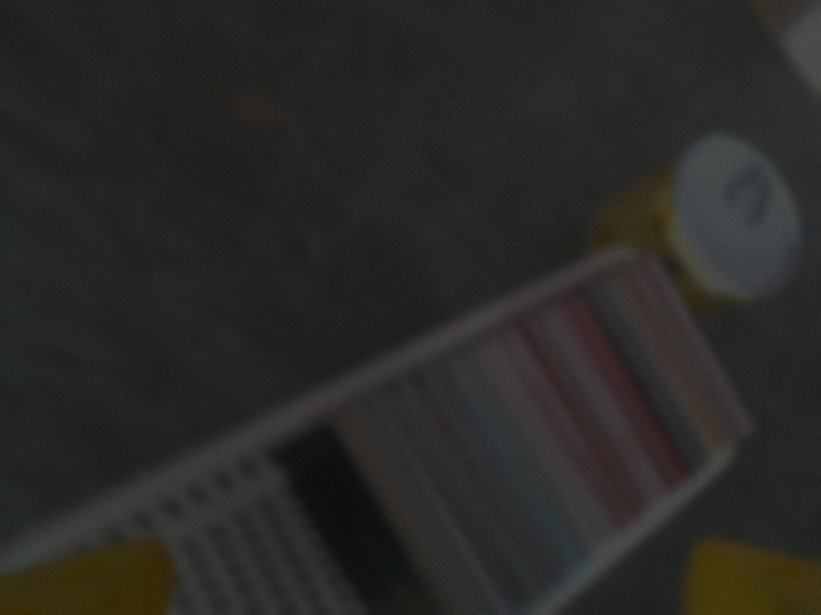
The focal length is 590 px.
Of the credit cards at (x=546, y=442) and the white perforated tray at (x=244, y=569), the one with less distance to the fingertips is the credit cards.
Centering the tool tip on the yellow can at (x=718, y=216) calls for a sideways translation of 0.126 m to the right.
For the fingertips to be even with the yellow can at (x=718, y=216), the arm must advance 0.187 m.
